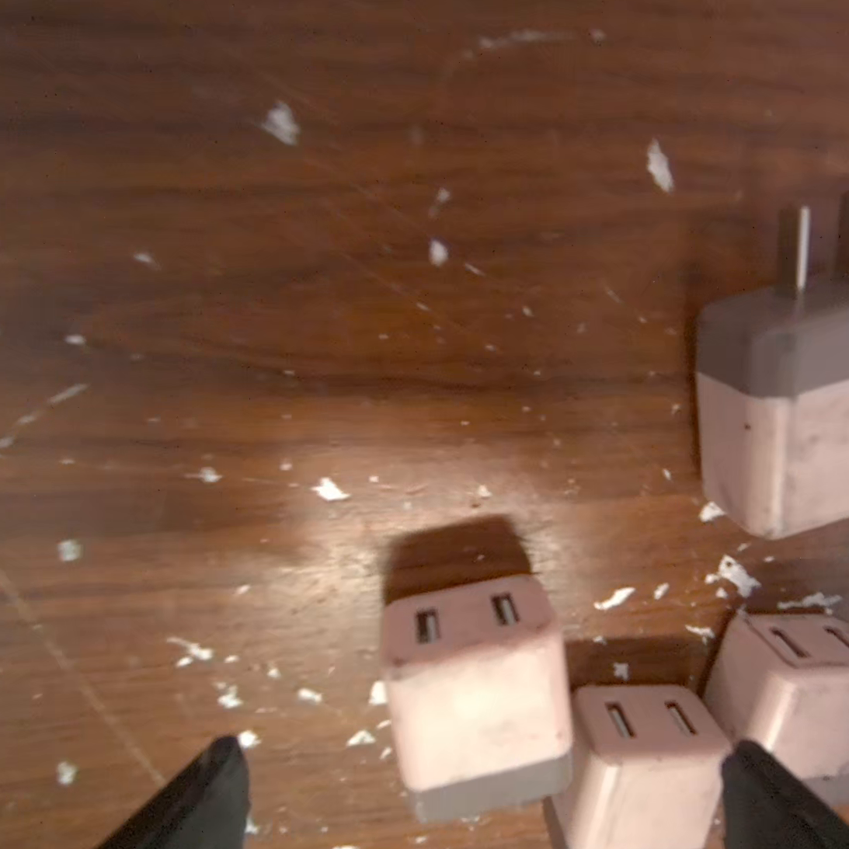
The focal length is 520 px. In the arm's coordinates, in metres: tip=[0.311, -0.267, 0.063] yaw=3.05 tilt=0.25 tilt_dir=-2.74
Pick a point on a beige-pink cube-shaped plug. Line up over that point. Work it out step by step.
Beige-pink cube-shaped plug: at (470, 645)
Going straight down, the gripper lands at: (457, 649)
Gap right in the image ≈ 0.003 m
Gap up in the image ≈ 0.000 m
Image right, in the arm's axes = (cos(yaw), sin(yaw)) = (cos(3.05), sin(3.05)) = (-0.996, 0.091)
Image up, in the arm's axes = (-sin(yaw), cos(yaw)) = (-0.091, -0.996)
Move = gap right × image right + gap up × image up = 0.003 × (-0.996, 0.091) + 0.000 × (-0.091, -0.996) = (-0.003, 0.000) m
New position = tip + move = (0.311, -0.267) + (-0.003, 0.000) = (0.308, -0.267) m
Length of the move = √((-0.003)² + 0.000²) = 0.003 m
Lined up before the move (within 0.02 m)? 0.003 < 0.02, so yes
